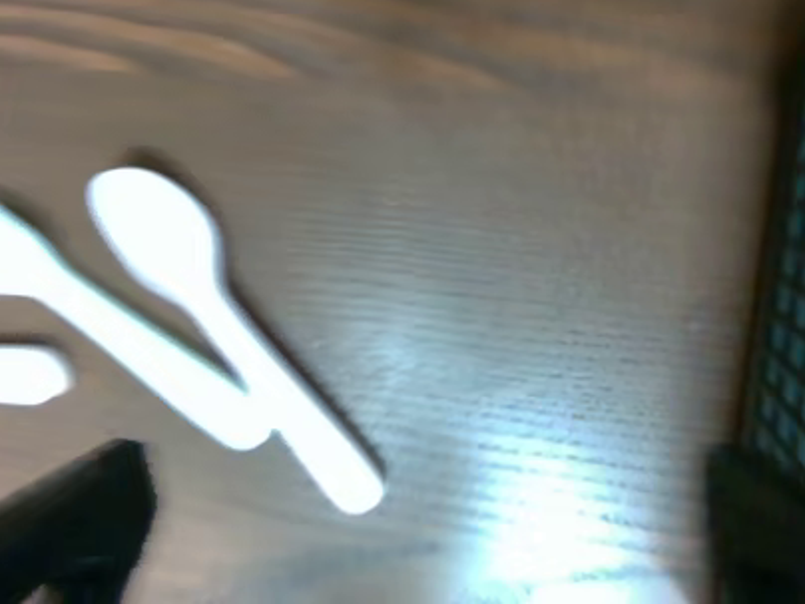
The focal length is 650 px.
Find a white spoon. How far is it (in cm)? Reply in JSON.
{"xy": [160, 232], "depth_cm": 24.5}
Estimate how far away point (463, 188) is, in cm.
23.6
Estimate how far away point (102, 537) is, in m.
0.084
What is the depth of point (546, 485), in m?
0.253
